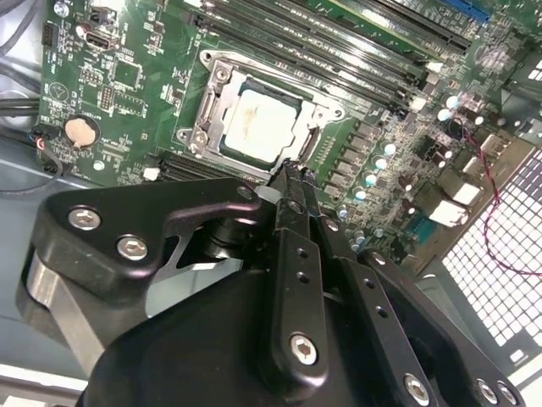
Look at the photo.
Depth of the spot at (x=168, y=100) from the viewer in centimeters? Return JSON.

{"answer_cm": 22}

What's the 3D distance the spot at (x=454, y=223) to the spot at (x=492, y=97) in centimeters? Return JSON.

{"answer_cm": 9}

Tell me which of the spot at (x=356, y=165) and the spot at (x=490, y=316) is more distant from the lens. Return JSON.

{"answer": "spot at (x=356, y=165)"}

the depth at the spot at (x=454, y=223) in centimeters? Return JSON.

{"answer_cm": 25}

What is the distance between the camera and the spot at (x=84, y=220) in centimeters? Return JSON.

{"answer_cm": 7}

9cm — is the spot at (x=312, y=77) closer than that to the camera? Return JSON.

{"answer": false}

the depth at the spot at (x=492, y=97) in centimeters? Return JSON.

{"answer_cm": 23}

